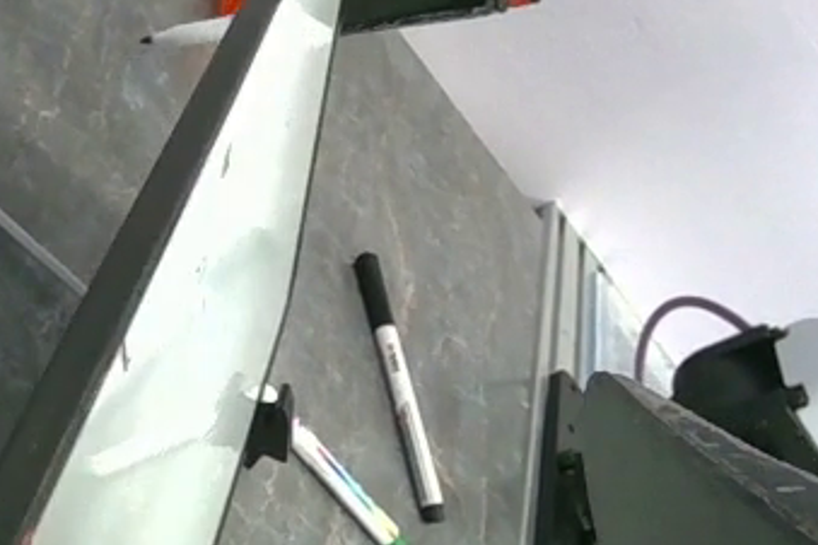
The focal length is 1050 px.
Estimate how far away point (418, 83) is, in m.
0.740
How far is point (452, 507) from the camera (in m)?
0.515
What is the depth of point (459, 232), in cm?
67.7
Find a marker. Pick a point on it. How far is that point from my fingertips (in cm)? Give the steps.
Where the fingertips would meet: at (278, 399), depth: about 14.9 cm
Marker: at (363, 264), depth: about 54.1 cm
Ahead = object depth - fingertip depth = 54.1 - 14.9 = 39.2 cm
Right of the fingertips: about 3.8 cm
Down from the fingertips: about -2.2 cm
Total distance = sqrt(ahead^2 + right^2 + down^2) = sqrt(39.2^2 + 3.8^2 + (-2.2)^2) = 39.4 cm
